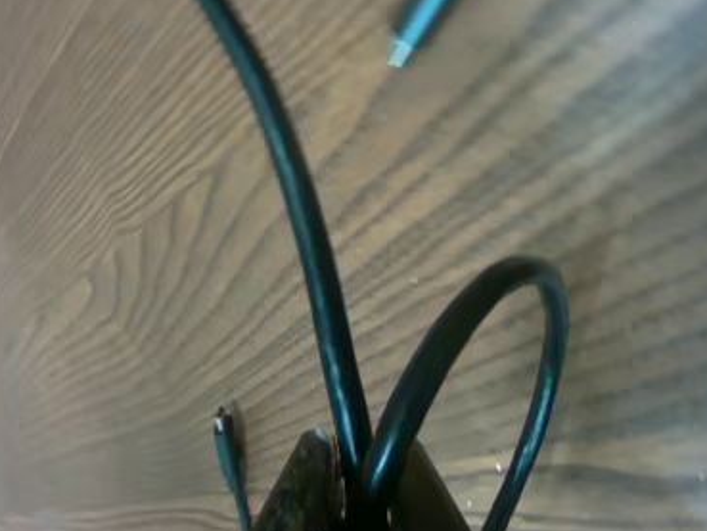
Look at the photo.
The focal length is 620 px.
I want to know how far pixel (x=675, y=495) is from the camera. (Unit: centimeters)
14.7 cm

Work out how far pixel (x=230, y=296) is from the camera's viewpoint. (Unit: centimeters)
24.3 cm

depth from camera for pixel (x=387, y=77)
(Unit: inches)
6.7 in

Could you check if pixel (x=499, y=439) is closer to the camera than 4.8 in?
No

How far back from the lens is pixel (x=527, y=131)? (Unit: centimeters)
14.7 cm

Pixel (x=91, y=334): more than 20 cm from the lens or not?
Yes

